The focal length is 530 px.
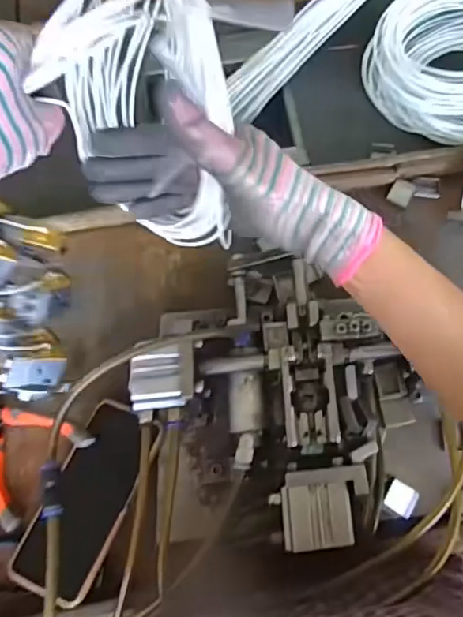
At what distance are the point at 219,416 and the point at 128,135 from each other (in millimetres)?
307

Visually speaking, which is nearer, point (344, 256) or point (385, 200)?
point (344, 256)

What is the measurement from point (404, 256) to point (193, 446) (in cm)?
31.9

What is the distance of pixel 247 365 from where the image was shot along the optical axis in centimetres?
52.2

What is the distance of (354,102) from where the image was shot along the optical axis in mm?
656

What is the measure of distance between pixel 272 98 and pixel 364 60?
0.437 feet

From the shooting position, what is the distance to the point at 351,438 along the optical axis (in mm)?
501

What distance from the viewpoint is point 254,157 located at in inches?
11.95

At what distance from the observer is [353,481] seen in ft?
1.533

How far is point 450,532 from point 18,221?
440mm

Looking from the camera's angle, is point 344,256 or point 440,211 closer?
point 344,256

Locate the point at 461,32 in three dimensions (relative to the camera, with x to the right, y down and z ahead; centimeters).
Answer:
(28.7, -34.7, 59.5)

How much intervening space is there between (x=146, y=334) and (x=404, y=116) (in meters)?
0.403

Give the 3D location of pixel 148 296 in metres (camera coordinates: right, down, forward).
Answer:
(-0.085, -0.017, 0.610)

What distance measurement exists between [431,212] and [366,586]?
1.276 feet

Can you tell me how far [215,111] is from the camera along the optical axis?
30.3 cm

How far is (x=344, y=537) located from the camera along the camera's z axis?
459 mm

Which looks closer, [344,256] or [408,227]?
[344,256]

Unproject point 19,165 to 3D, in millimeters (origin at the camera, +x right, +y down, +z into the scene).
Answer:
(-102, -73, 280)

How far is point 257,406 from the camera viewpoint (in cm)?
52.0

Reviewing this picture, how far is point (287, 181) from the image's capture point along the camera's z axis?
0.303 metres
